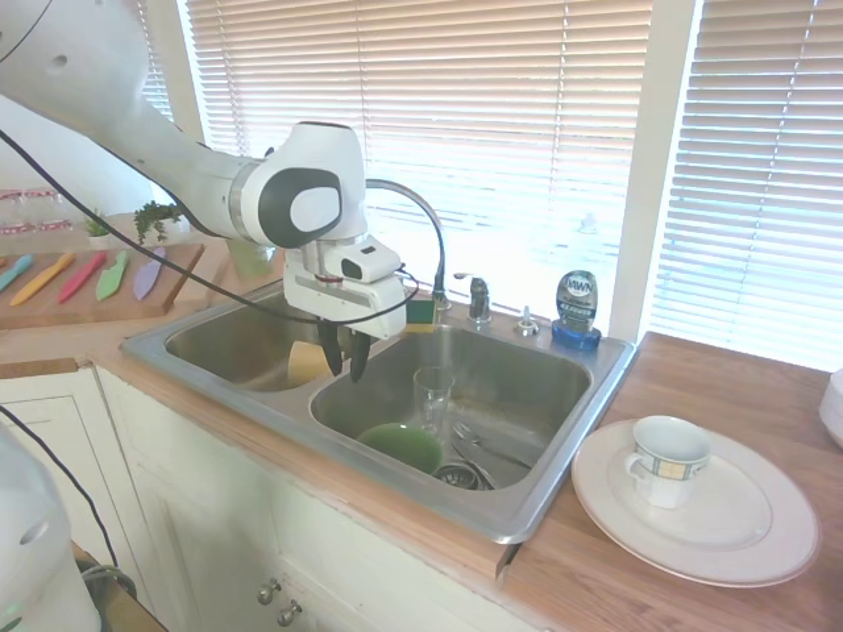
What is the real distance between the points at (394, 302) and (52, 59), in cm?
39.7
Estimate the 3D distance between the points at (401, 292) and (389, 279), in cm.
2.3
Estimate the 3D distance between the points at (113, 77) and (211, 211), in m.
0.207
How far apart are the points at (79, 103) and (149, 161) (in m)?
0.155
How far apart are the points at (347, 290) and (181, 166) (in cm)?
23.3
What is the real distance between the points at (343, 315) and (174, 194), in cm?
24.3
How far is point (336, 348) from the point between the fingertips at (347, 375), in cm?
4.4
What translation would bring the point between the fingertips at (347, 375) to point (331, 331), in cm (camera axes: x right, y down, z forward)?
-1.9, -6.6, -2.2
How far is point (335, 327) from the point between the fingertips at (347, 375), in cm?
7.5
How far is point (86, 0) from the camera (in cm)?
33.9
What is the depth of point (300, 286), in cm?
71.9
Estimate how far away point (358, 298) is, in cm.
65.4
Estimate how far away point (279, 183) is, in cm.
52.2
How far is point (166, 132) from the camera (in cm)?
52.4
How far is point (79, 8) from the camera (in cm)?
33.6
